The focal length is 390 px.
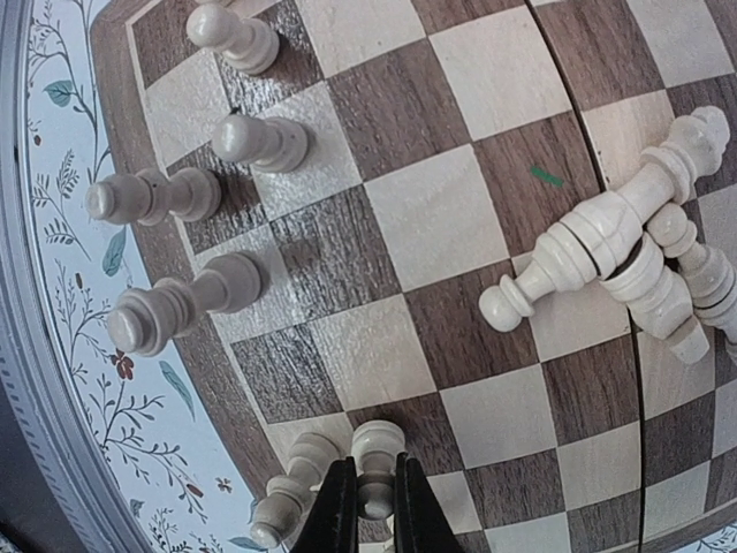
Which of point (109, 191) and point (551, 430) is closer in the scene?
point (109, 191)

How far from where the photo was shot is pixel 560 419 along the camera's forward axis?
0.331 ft

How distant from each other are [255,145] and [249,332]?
0.198 ft

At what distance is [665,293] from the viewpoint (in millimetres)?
74

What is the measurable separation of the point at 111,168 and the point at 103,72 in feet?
0.160

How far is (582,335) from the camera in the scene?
9.5 cm

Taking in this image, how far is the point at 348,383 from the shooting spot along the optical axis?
4.46 inches

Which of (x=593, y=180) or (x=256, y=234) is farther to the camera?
(x=256, y=234)

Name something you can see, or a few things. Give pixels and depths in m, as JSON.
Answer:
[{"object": "pawn", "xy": [377, 451], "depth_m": 0.099}]

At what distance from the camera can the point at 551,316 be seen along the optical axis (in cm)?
9.6

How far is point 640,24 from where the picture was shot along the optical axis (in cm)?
7.4

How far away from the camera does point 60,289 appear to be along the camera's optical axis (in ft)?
0.564

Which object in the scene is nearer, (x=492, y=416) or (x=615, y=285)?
(x=615, y=285)

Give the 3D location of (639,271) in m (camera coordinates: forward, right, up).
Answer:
(0.074, 0.060, 0.001)

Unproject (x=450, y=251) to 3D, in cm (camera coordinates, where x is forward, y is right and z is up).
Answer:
(9.9, 2.0, 0.6)

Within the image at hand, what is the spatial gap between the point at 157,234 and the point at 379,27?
0.095 metres

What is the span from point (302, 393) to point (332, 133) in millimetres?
78

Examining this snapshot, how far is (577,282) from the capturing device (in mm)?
79
